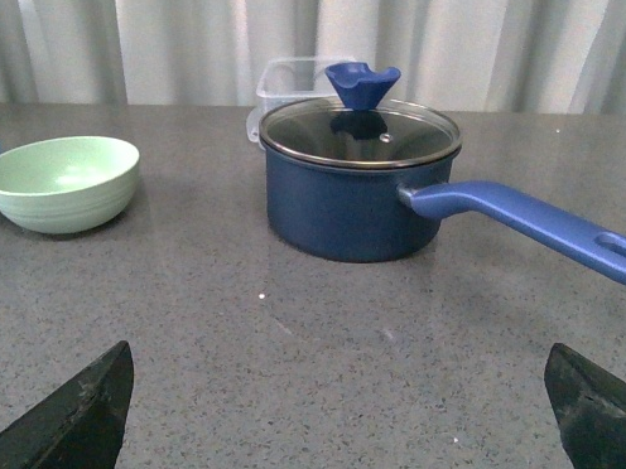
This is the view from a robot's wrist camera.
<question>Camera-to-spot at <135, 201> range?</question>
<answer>About 20.0 inches</answer>
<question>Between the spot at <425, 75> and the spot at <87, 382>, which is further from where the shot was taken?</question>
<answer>The spot at <425, 75></answer>
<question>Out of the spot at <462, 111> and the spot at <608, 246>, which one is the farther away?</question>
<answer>The spot at <462, 111></answer>
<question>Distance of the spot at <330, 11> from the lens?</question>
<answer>About 28.9 inches</answer>
